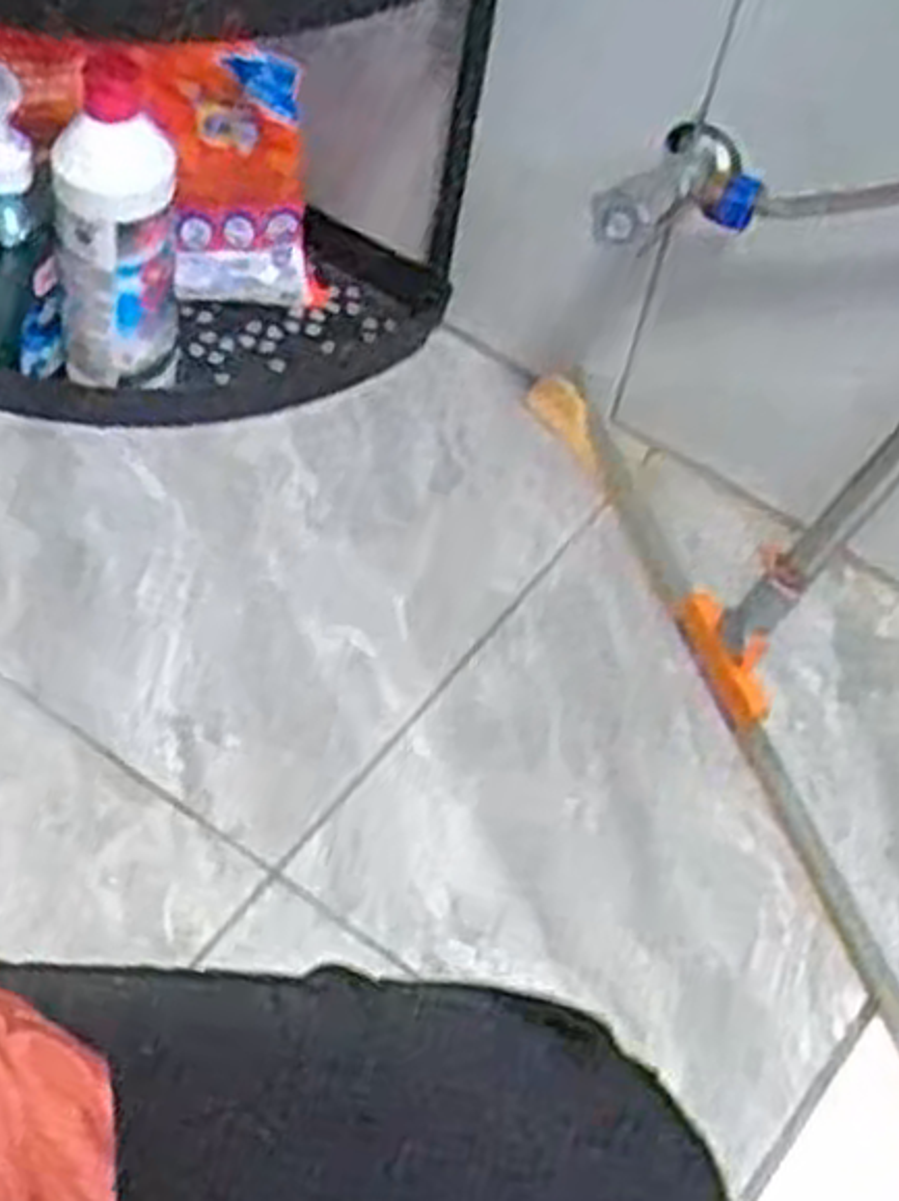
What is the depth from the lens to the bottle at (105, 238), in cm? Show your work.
Edges: (111, 49), (111, 388)
Actual span parallel to the image plane ≈ 18.1 cm
Span in the image = 388 − 49 = 339 px
Focal length ≈ 1650 px
Depth = focal length × actual span / span in the image = 1650 × 18.1 / 339 = 88.1 cm
